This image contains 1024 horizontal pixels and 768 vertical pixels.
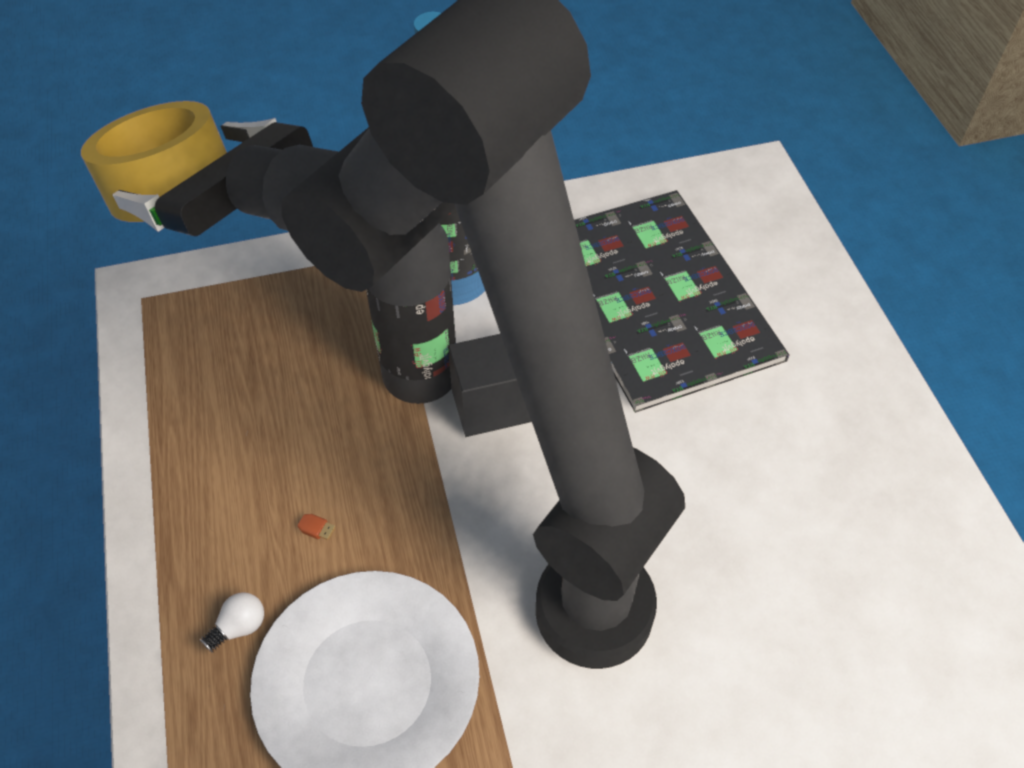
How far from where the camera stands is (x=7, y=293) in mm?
2270

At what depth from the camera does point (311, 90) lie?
2669mm

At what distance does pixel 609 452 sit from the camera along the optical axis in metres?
0.64

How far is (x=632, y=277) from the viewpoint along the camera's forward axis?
1.06 metres

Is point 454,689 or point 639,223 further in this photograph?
point 639,223

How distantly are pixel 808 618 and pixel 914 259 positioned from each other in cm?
168.7

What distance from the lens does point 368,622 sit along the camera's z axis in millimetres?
854

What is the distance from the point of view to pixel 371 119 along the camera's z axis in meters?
0.49

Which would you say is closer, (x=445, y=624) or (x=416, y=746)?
(x=416, y=746)

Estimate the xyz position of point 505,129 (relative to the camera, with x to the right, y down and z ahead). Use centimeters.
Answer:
(-0.3, -11.5, 45.5)

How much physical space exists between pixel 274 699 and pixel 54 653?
46.77 inches

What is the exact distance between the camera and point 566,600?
0.81m

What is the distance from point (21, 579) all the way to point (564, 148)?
1.56 meters

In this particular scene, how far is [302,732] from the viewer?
79.7cm

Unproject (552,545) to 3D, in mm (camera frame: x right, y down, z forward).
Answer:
(28, 113, 709)

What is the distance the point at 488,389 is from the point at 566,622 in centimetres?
21.8

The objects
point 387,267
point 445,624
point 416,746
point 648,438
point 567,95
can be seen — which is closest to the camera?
point 567,95
